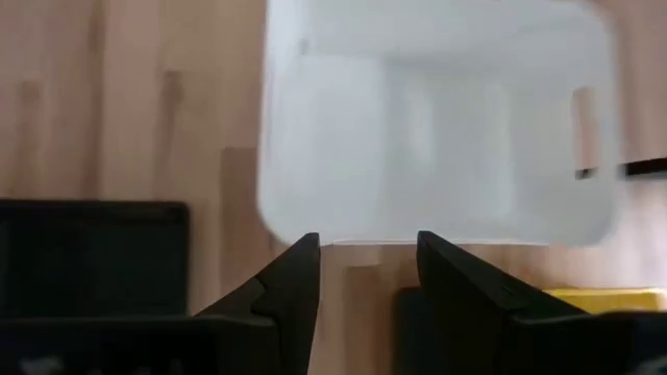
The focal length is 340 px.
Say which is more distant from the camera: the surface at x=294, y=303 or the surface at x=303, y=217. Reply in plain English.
Between the surface at x=303, y=217 and the surface at x=294, y=303, the one that lies farther from the camera is the surface at x=303, y=217.
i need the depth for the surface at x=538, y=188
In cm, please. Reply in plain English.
The picture puts the surface at x=538, y=188 at a depth of 30.7 cm.
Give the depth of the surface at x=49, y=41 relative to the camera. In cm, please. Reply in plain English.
Along the camera's viewing axis, the surface at x=49, y=41 is 26.4 cm out.
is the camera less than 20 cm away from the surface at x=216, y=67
no
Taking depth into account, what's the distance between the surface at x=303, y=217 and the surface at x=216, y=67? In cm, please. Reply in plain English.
The direct distance between the surface at x=303, y=217 and the surface at x=216, y=67 works out to 14.7 cm.
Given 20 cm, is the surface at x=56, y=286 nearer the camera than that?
no
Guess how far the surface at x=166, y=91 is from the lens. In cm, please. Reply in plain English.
From where the picture was taken, the surface at x=166, y=91 is about 27.6 cm away.
